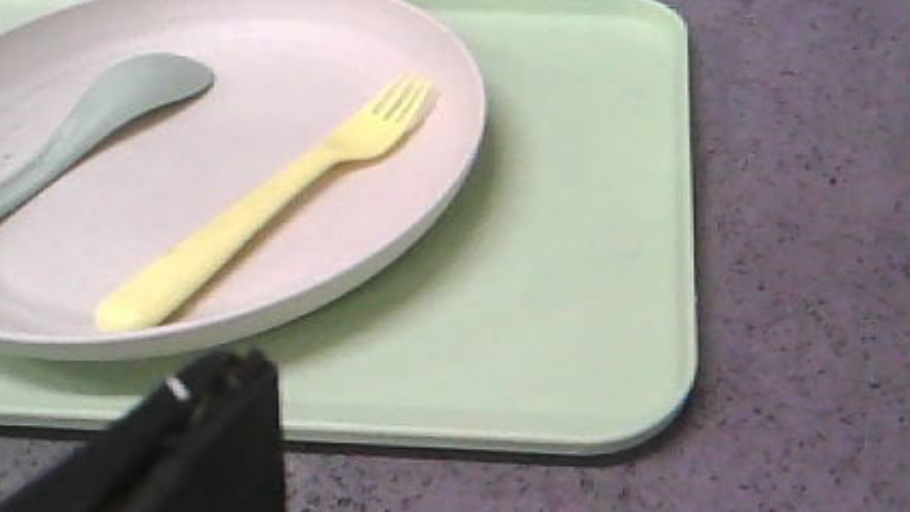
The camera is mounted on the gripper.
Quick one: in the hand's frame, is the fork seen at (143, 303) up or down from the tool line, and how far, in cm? down: 11.1
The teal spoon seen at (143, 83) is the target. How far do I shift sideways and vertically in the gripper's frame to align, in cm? left: 18.5, down: 6.7
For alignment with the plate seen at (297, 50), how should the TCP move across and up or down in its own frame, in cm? left: 13.2, down: 6.5
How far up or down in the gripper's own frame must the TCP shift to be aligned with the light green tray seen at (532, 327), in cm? down: 11.7
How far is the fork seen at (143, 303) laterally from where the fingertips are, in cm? left: 15.0
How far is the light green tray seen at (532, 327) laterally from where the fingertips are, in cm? left: 1.9
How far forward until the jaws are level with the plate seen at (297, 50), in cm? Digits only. 36.6
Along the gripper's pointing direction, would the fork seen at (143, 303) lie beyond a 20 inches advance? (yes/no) No.
